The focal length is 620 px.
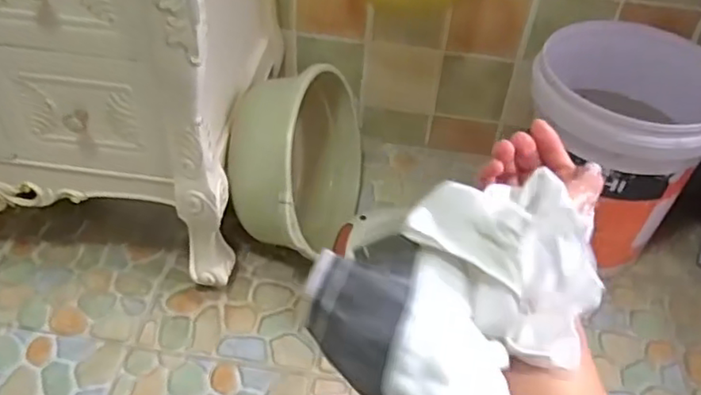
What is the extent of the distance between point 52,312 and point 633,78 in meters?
1.061

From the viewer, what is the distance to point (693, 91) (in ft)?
3.488

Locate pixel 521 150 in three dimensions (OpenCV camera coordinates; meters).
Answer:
(0.119, -0.033, 0.430)

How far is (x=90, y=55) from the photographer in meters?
0.798

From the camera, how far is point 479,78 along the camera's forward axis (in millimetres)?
1255

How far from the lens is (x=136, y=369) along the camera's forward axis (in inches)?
38.06

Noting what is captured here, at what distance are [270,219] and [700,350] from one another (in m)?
0.755

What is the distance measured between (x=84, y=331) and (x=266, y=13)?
644 millimetres

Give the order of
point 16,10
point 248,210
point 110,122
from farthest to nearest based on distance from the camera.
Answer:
point 248,210 → point 110,122 → point 16,10

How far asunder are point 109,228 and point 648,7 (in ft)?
3.495

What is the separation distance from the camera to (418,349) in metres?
0.256

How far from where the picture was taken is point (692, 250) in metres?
1.205

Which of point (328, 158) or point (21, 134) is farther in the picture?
point (328, 158)

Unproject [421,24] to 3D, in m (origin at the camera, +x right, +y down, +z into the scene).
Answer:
(0.138, -0.336, 1.206)

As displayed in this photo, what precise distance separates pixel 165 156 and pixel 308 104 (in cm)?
38.1

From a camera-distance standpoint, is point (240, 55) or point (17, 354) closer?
point (17, 354)

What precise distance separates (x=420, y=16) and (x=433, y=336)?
1.020 metres

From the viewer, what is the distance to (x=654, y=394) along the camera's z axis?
99.9 cm

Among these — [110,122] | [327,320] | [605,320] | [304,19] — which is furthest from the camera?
[304,19]

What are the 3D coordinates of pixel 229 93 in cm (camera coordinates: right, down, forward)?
(-20.0, -17.1, 102.4)

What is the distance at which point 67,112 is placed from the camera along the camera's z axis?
858mm

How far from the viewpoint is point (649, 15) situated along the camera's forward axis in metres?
1.116

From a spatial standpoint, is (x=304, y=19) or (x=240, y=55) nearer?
(x=240, y=55)
